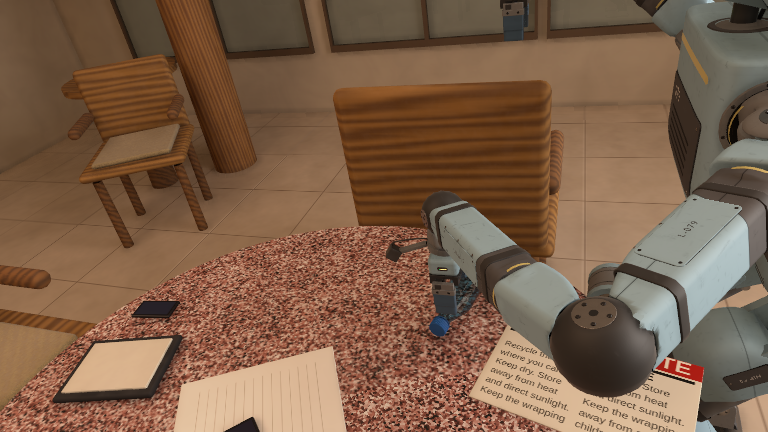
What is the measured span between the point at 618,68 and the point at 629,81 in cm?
12.0

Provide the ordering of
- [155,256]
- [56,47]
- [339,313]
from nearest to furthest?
1. [339,313]
2. [155,256]
3. [56,47]

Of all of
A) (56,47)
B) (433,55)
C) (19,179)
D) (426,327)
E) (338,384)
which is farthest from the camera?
(56,47)

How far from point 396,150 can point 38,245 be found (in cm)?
266.4

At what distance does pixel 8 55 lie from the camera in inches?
168.22

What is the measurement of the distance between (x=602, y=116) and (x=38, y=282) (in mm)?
3302

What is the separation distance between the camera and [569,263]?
2271 mm

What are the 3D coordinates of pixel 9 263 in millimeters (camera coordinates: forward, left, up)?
(2989, 2169, -275)

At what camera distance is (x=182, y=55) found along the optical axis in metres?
3.18

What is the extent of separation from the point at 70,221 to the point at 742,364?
11.785 feet

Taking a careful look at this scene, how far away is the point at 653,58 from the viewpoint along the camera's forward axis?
3.38 metres

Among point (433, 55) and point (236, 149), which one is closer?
point (236, 149)

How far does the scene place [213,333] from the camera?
1.12m

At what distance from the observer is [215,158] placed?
3570mm

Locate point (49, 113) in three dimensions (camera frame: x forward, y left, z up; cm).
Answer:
(463.1, 300.2, 92.0)

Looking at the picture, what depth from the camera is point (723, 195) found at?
609 millimetres

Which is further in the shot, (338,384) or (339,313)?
(339,313)

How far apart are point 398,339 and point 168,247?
2.23 metres

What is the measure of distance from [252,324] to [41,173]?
3921 mm

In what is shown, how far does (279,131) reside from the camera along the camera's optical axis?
4144 millimetres

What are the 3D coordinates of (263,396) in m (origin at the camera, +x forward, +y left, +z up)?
(0.948, 0.221, -0.331)

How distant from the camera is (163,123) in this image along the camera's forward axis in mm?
3049
